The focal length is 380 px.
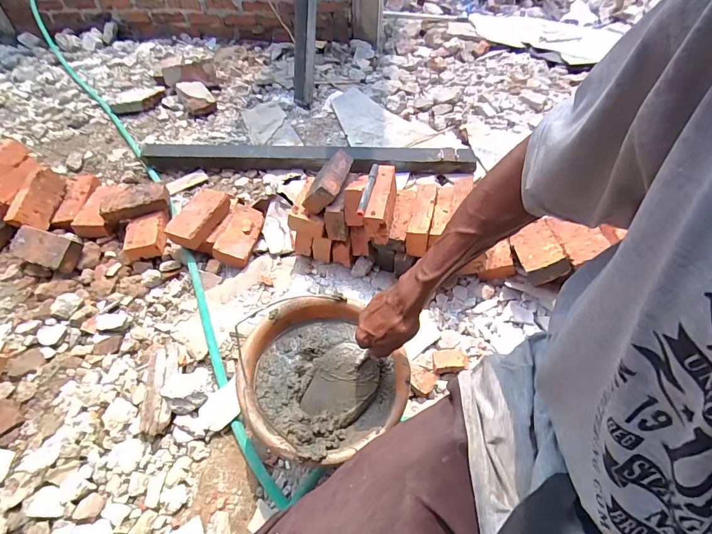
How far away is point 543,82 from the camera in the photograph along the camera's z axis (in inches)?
61.70

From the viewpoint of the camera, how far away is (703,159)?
0.535 feet

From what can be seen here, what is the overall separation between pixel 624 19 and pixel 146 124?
8.436 feet

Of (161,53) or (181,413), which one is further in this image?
(161,53)

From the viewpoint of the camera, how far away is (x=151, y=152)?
1193mm

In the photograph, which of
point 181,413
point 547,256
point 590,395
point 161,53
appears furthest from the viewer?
point 161,53

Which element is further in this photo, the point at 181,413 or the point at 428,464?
the point at 181,413

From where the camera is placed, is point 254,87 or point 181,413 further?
point 254,87

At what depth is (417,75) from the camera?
5.352 feet

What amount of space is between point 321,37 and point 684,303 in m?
2.099

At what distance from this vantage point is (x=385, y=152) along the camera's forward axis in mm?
1139

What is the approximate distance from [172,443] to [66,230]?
0.713 metres

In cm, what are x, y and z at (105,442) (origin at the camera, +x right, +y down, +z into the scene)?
(-43.8, 30.6, 67.0)

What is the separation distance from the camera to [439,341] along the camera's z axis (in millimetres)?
791

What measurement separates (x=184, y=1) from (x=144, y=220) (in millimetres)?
1572

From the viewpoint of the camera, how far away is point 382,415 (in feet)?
1.879

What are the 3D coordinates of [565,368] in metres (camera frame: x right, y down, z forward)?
(0.160, 0.077, 0.292)

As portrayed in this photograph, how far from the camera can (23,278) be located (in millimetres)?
924

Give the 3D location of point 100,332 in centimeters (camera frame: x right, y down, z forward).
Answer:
(-53.4, 13.7, 80.1)

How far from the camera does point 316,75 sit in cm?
165.4

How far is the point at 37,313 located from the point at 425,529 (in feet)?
3.073

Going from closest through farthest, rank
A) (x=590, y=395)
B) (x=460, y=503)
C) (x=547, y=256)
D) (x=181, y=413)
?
(x=590, y=395) < (x=460, y=503) < (x=181, y=413) < (x=547, y=256)

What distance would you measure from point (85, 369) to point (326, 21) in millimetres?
1799
